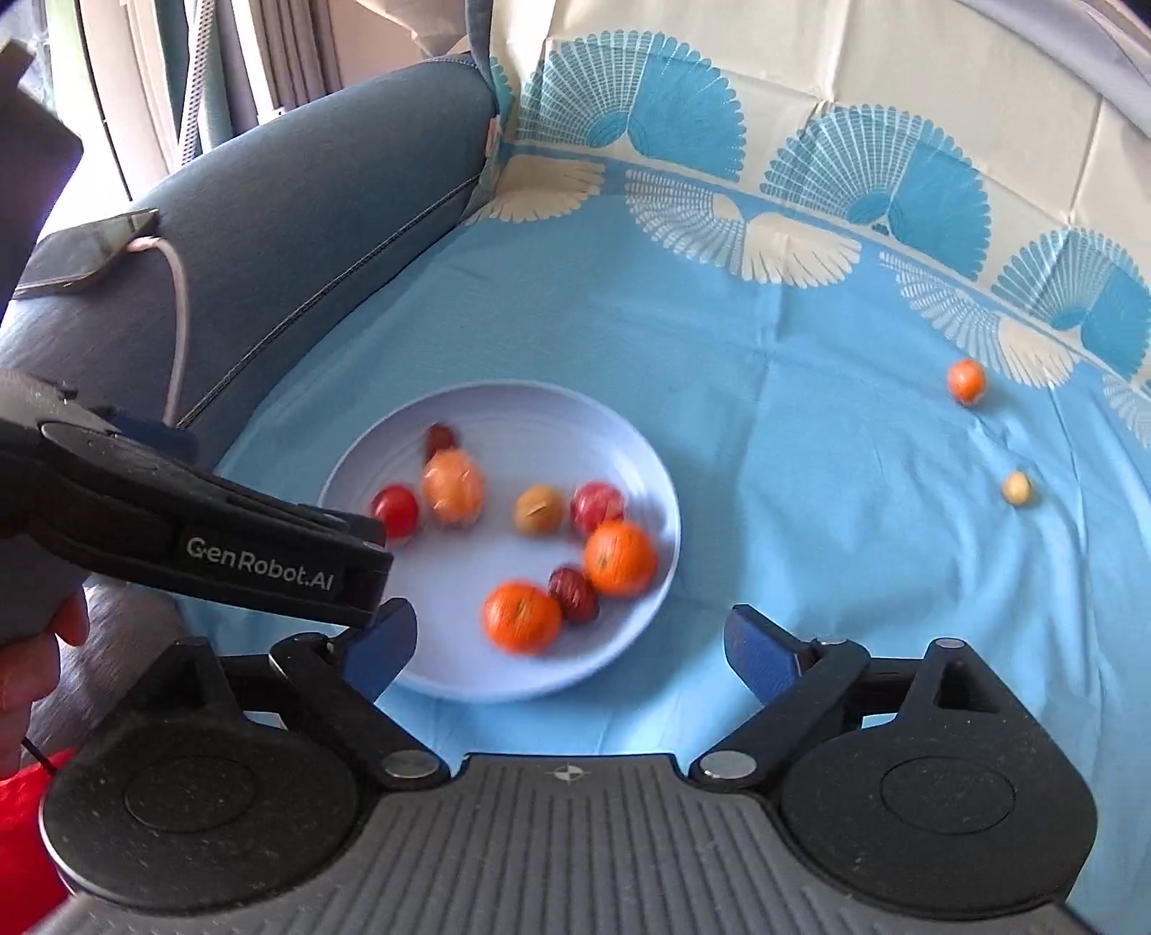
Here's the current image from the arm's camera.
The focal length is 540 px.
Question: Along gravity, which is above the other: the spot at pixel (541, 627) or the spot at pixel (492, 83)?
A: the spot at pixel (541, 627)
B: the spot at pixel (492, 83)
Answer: B

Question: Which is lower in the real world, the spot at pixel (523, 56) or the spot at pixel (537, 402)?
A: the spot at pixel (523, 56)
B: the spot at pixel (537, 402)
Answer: B

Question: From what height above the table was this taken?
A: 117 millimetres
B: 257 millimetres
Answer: B

